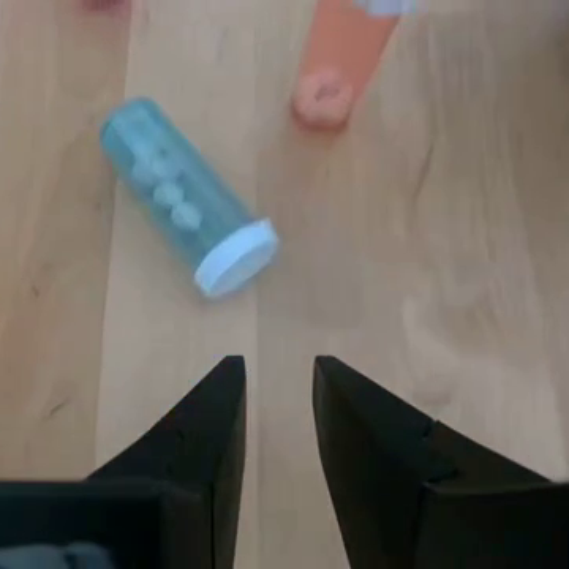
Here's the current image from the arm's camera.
Query: Sweeping the orange bottle at (354, 24) closer to the light blue bottle at (223, 242): fingers go on which side of the orange bottle at (354, 24), right or left, in the camera view? Format: JSON
Result: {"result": "right"}
Query: If I drag the orange bottle at (354, 24) straight away from the light blue bottle at (223, 242), which way does it move in the image, right or left? Format: JSON
Result: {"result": "right"}
